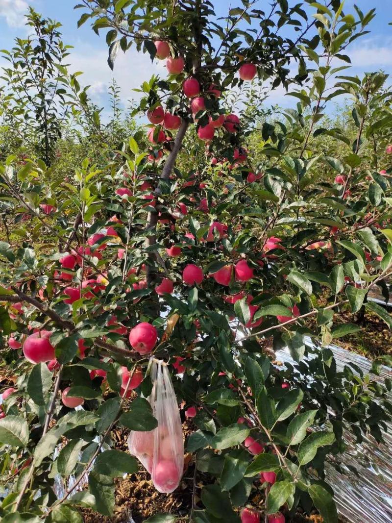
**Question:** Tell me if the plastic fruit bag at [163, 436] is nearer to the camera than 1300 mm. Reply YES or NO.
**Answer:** YES.

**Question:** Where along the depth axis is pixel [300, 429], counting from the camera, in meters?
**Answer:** 0.791 m.

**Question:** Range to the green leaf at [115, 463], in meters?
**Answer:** 0.731 m.

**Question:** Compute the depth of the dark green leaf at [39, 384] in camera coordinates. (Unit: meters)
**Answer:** 0.788 m.

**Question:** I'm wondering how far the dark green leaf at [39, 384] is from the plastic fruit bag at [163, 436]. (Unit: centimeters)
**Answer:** 38.0 cm.

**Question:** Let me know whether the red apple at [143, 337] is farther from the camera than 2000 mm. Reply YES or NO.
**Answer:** NO.

